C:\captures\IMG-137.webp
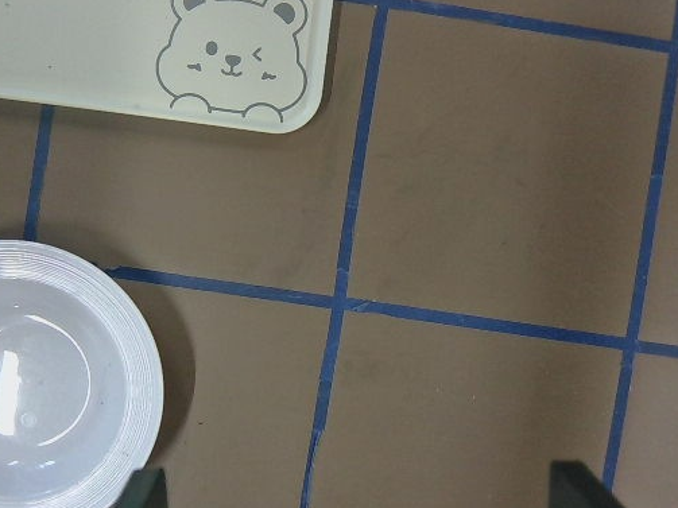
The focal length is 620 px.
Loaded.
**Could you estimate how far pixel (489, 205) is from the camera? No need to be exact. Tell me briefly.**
Pixel (489, 205) is at a depth of 502 millimeters.

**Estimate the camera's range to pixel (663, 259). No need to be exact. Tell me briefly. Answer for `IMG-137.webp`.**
Pixel (663, 259) sits 514 millimeters from the camera.

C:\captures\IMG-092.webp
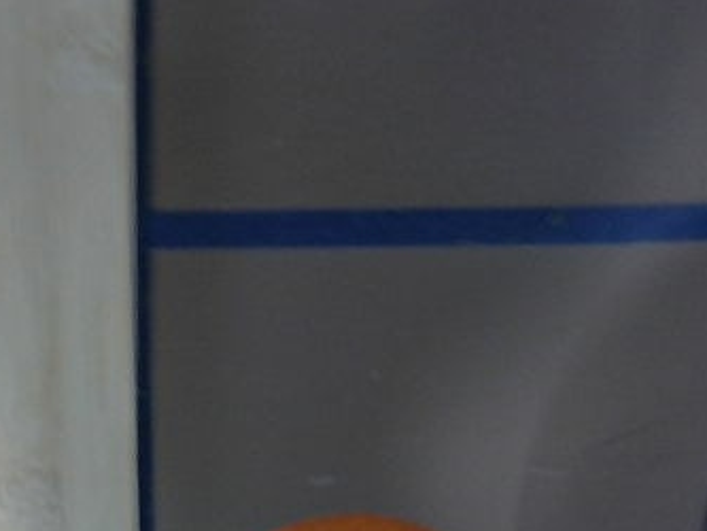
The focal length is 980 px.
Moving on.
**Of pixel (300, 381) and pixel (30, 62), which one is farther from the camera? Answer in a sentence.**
Out of pixel (30, 62) and pixel (300, 381), the one further from the camera is pixel (300, 381).

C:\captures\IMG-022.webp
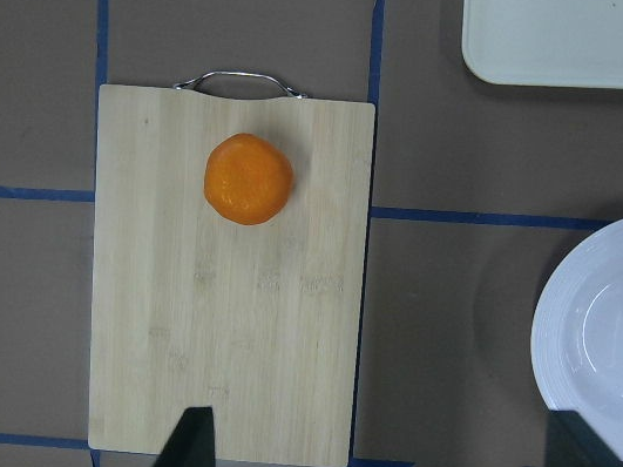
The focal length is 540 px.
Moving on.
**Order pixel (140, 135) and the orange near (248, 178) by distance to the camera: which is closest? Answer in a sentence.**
Between pixel (140, 135) and the orange near (248, 178), the one more in the foreground is the orange near (248, 178).

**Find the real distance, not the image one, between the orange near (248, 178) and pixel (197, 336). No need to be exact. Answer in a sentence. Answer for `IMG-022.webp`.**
distance from the orange near (248, 178) to pixel (197, 336) is roughly 167 millimeters

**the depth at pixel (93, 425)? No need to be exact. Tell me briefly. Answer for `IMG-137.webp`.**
The camera is separated from pixel (93, 425) by 477 millimeters.

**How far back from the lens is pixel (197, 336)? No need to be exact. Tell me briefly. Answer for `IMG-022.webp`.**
The depth of pixel (197, 336) is 502 millimeters.

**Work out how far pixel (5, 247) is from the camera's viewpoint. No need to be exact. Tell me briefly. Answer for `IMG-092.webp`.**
Pixel (5, 247) sits 223 millimeters from the camera.

